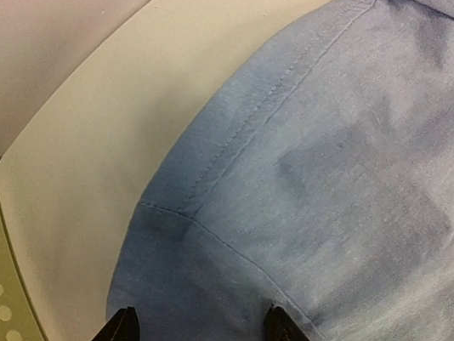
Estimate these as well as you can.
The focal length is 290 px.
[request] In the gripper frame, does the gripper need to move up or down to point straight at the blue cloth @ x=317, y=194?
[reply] In the gripper's own frame, pointing straight at the blue cloth @ x=317, y=194 requires the gripper to move up.
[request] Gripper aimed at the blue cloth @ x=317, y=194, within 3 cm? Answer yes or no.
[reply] no
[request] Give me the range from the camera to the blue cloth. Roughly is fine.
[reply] The camera sees the blue cloth at a depth of 10 cm.
